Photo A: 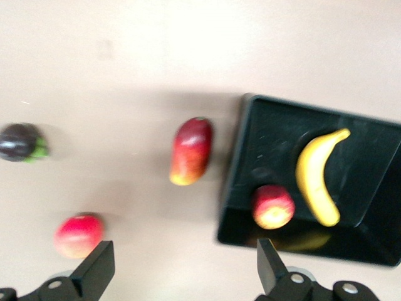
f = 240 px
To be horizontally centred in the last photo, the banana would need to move left.
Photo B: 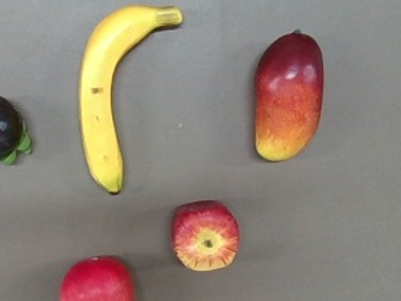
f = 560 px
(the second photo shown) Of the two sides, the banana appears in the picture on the left.
